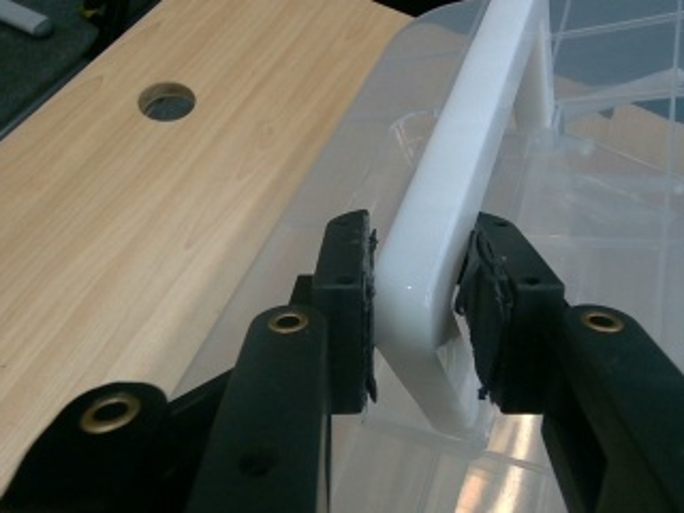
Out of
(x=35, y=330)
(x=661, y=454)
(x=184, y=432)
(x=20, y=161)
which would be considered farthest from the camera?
(x=20, y=161)

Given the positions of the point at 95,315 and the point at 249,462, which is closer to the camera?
the point at 249,462

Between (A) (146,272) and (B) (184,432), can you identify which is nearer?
(B) (184,432)

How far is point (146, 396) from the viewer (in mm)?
66

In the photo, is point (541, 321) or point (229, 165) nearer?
point (541, 321)

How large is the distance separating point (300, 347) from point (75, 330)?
1.046 ft

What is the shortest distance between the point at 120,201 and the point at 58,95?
5.22 inches

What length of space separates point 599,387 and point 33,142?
46.6 cm

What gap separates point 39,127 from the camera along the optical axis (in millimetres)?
414

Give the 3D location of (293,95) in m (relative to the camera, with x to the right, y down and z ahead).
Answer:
(-0.046, -0.157, 0.456)

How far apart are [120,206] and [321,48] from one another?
260 mm

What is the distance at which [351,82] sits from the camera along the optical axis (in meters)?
0.47

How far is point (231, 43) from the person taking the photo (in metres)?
0.48

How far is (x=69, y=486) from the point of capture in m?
0.05

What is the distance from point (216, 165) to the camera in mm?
410

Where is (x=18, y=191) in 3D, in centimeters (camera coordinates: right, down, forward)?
(-25.2, -5.1, 38.4)

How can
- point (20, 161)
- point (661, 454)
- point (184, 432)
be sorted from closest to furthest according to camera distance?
point (661, 454) < point (184, 432) < point (20, 161)

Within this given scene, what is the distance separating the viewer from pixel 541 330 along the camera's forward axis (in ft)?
0.26

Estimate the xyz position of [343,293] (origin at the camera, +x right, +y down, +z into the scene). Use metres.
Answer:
(0.000, 0.007, 0.084)

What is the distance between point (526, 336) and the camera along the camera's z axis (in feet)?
0.26

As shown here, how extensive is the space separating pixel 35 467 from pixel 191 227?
1.108ft

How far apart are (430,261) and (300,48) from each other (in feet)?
1.49

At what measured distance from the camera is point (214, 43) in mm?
480
